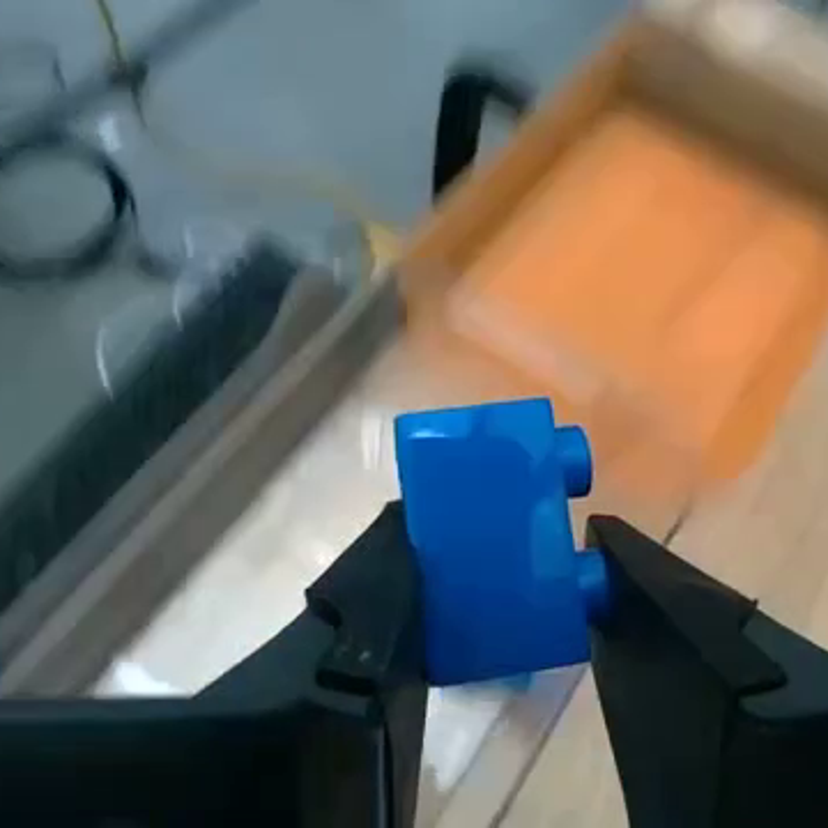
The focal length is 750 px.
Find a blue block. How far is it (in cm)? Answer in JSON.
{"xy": [493, 468], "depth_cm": 9.2}
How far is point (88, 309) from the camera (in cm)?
127.6
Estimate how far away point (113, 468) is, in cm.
58.4
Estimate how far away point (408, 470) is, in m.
0.093
